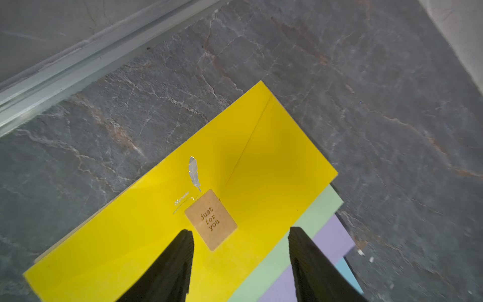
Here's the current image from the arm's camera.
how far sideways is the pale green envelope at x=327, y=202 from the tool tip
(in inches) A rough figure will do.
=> 3in right.
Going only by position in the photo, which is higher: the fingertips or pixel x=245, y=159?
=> Pixel x=245, y=159.
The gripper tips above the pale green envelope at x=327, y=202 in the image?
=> No.
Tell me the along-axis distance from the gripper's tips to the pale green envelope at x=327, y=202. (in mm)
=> 57mm.
